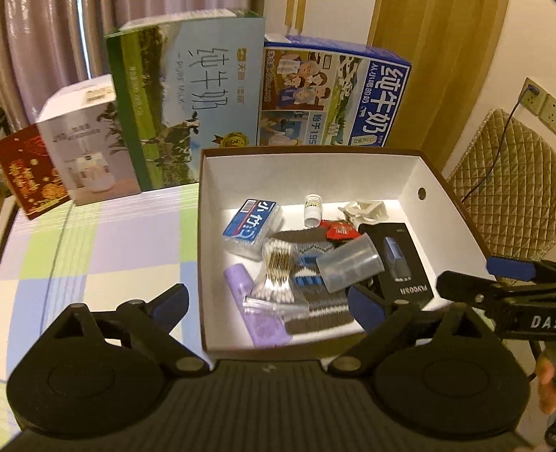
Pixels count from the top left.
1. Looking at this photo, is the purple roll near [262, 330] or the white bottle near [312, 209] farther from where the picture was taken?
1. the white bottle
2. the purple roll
1. the white bottle
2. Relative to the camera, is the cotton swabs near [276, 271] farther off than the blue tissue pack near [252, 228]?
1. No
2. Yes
1. No
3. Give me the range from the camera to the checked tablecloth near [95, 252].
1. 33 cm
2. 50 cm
1. 33 cm
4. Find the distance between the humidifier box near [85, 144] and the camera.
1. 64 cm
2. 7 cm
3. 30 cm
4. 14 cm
3. 30 cm
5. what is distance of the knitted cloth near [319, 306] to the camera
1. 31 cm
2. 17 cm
1. 31 cm
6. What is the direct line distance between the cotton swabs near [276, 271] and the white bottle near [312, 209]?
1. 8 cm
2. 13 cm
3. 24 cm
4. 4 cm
2. 13 cm
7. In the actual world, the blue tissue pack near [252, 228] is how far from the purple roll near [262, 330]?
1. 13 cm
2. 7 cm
1. 13 cm
